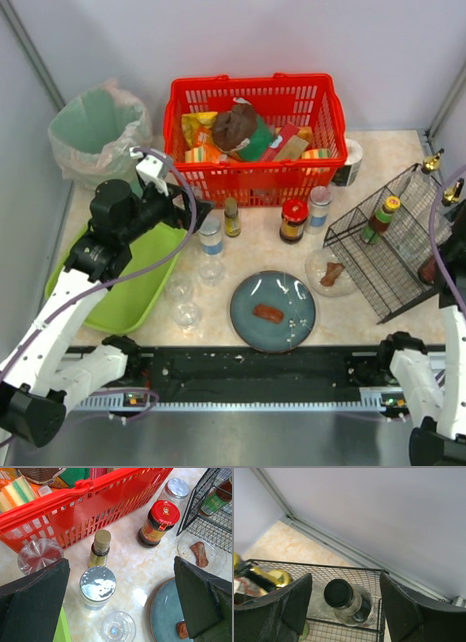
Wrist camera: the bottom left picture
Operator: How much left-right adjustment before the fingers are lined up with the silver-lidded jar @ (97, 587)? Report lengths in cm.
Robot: About 3.5 centimeters to the left.
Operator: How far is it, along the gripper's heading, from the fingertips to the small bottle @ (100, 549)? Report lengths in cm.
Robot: About 11.8 centimeters, forward only.
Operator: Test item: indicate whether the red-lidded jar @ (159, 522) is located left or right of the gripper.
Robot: Right.
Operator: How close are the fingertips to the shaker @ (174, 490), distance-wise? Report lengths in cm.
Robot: Something like 31.9 centimeters.
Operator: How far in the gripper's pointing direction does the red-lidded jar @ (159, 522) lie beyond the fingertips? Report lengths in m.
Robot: The red-lidded jar @ (159, 522): 0.196 meters.
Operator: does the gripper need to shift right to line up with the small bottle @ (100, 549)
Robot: No
